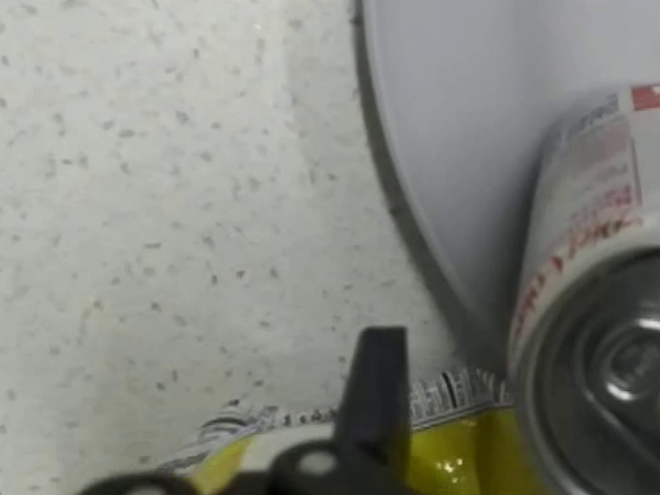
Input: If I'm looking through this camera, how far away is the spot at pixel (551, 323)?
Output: about 14.3 centimeters
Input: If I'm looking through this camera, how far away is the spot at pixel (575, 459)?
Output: about 14.8 centimeters
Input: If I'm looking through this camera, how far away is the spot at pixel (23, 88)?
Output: about 26.3 centimeters
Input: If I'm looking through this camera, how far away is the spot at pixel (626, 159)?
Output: about 17.3 centimeters
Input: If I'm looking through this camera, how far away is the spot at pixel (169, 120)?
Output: about 25.7 centimeters
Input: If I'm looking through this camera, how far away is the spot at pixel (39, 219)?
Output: about 27.4 centimeters
